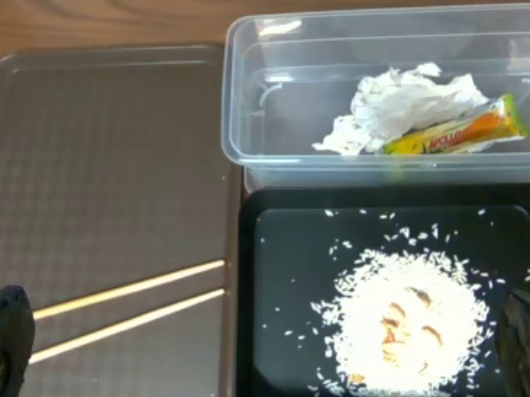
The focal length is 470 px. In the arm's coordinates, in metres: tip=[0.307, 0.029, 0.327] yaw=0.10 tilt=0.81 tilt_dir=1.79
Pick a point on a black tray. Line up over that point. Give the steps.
Black tray: at (288, 270)
Going straight down, the gripper lands at: (306, 338)
Error right in the image ≈ -0.014 m
Error up in the image ≈ 0.058 m
Image right, in the arm's axes = (cos(yaw), sin(yaw)) = (cos(0.10), sin(0.10)) = (0.995, 0.100)
Image up, in the arm's axes = (-sin(yaw), cos(yaw)) = (-0.100, 0.995)
Move = error right × image right + error up × image up = -0.014 × (0.995, 0.100) + 0.058 × (-0.100, 0.995) = (-0.020, 0.056) m
Goal = tip + move = (0.307, 0.029) + (-0.020, 0.056) = (0.287, 0.085) m
Length of the move = √((-0.020)² + 0.056²) = 0.059 m
Already lined up (within 0.02 m)? 0.059 ≥ 0.02, so no
